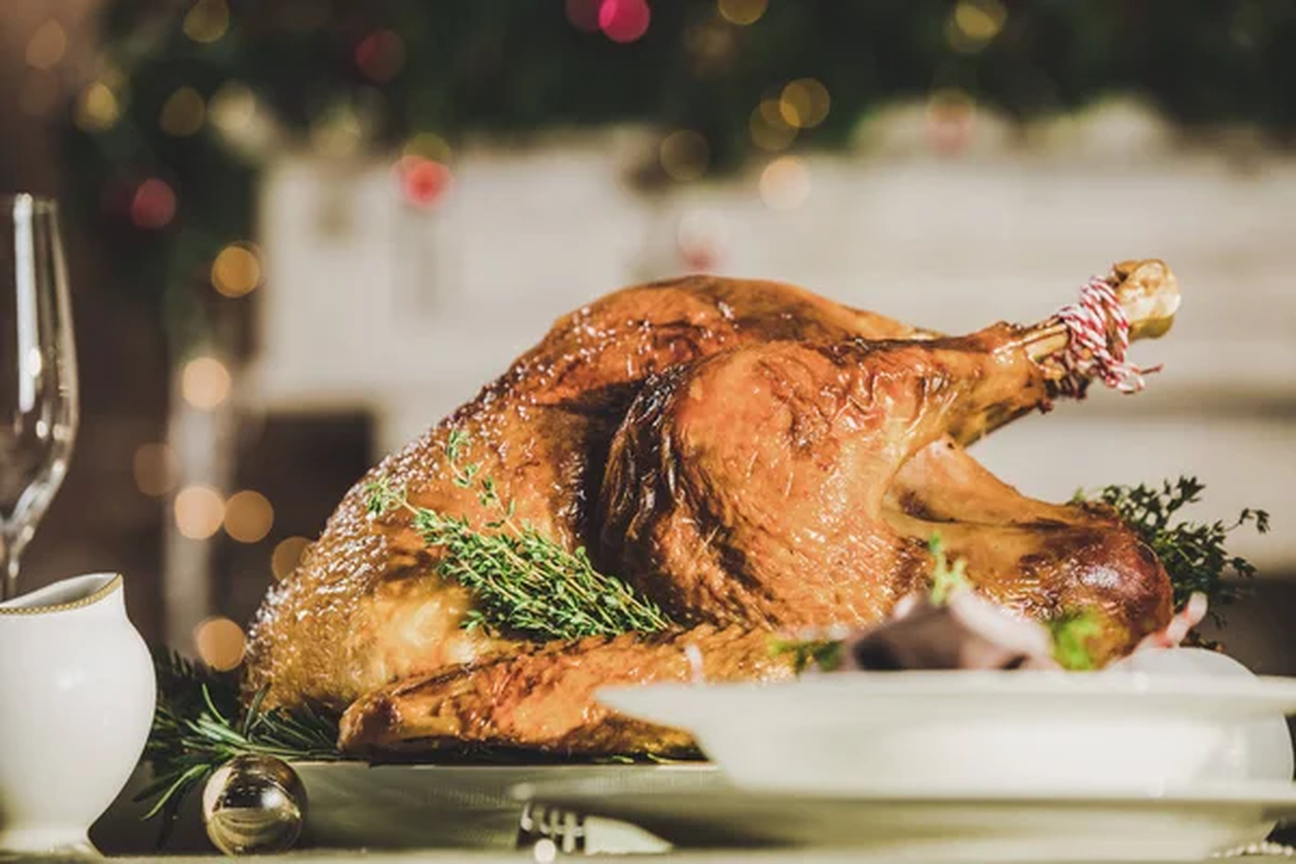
The red and white twine @ x=1100, y=340 is approximately 3 centimeters in width.
The estimated length of the roasted turkey @ x=703, y=508 is 39 centimeters.
From one end to the other, the red and white twine @ x=1100, y=340 is roughly 4 centimeters.
From the viewpoint of this photo, the roasted turkey @ x=703, y=508 is 105 centimeters away.
